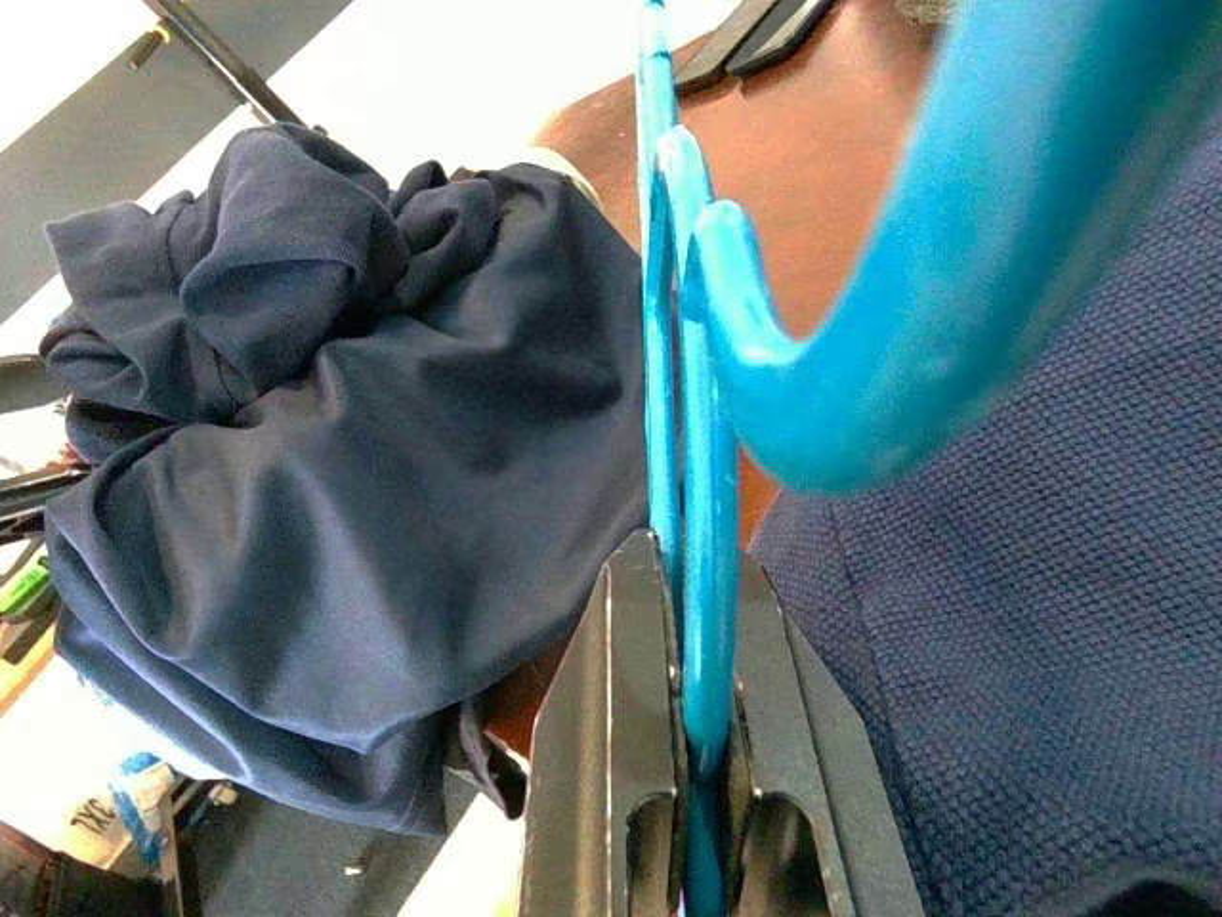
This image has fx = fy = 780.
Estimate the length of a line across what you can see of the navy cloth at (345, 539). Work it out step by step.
Real size ≈ 27.8 cm
Endpoints: (337, 146), (352, 820)
Size in pixels = √((352 − 337)² + (820 − 146)²) = 674 px
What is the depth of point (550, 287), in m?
0.341
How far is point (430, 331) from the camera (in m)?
0.308
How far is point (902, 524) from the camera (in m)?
0.118
